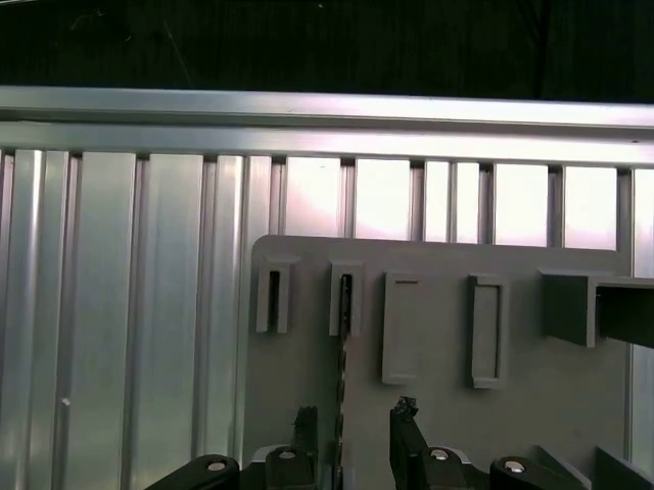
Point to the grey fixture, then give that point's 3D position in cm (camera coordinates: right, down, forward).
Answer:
(439, 409), at (6.3, 8.7, 22.0)

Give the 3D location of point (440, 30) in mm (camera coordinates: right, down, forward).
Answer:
(304, -581, 1056)

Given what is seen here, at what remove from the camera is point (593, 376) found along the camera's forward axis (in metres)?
0.221

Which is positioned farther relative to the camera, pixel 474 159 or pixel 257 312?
pixel 474 159

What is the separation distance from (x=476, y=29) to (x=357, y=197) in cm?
106.4

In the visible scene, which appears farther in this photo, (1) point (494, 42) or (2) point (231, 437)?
(1) point (494, 42)

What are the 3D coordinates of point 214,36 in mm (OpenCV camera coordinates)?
(-294, -566, 1060)

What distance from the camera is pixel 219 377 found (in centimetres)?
22.8

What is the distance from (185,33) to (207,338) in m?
1.084

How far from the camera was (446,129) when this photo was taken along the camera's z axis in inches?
9.22

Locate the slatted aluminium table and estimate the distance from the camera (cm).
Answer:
[134,307], 23.0 cm

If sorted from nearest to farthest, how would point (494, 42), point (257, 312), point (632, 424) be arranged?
1. point (257, 312)
2. point (632, 424)
3. point (494, 42)

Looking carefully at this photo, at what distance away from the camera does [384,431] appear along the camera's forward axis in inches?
8.67

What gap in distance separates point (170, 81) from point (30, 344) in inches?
39.29

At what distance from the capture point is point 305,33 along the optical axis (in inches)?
41.67

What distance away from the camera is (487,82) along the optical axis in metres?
1.050

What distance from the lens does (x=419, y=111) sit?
23.1 cm

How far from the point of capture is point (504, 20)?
1.058 metres

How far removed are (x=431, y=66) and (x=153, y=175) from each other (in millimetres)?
1002
